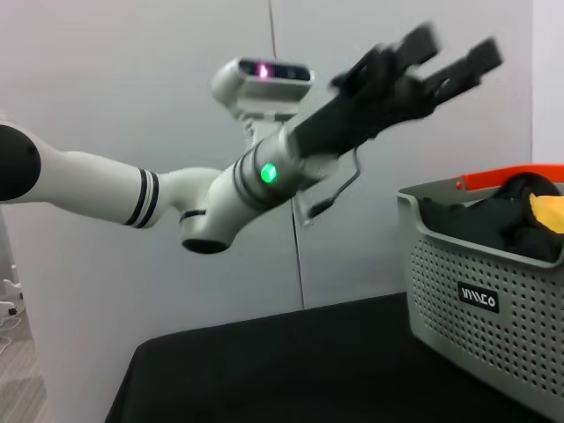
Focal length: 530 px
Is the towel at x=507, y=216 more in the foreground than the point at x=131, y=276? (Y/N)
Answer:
Y.
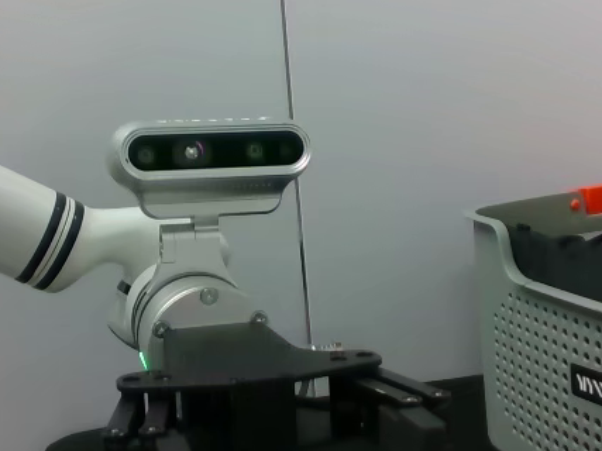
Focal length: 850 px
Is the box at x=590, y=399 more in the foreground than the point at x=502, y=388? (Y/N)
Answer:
Y.
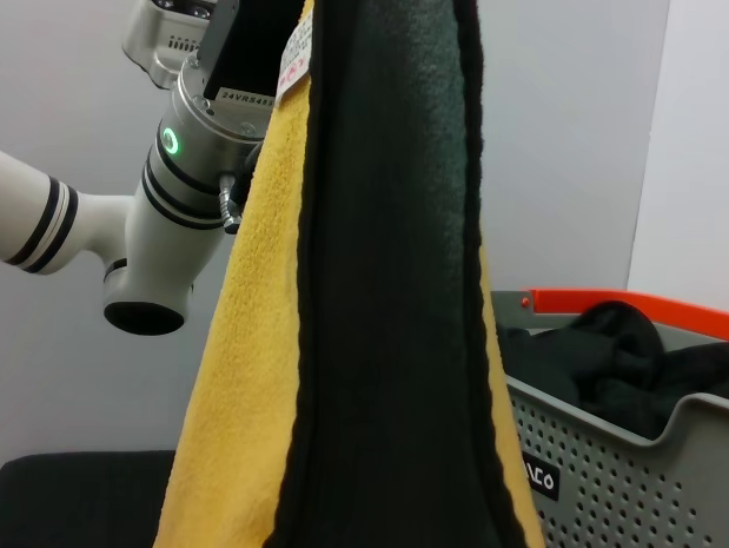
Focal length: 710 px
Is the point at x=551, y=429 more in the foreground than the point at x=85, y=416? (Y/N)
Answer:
Y.
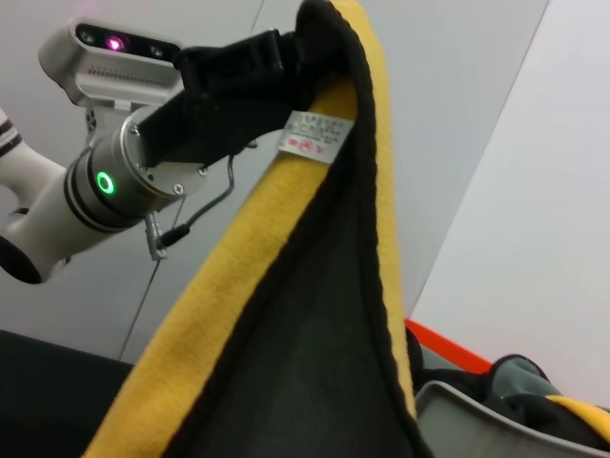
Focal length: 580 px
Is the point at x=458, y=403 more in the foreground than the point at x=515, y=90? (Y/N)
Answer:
Y.
